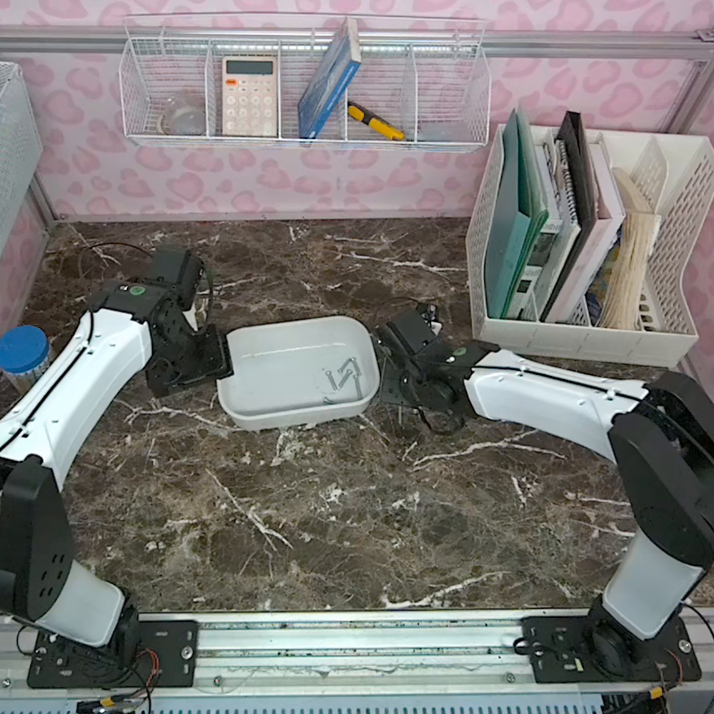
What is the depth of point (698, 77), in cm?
101.1
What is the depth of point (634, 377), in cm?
100.0
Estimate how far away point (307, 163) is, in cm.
118.8
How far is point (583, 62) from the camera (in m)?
1.021
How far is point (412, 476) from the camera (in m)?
0.896
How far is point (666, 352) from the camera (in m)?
0.994
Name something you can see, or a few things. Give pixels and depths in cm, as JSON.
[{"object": "white desktop file organizer", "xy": [582, 238], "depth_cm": 83.1}, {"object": "yellow utility knife", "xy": [359, 112], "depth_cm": 100.3}, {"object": "beige woven fan", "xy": [631, 269], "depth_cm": 92.7}, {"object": "black notebook", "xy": [572, 135], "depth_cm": 90.8}, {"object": "blue book", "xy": [327, 97], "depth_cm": 91.1}, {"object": "clear round glass dish", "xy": [179, 119], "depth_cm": 95.5}]
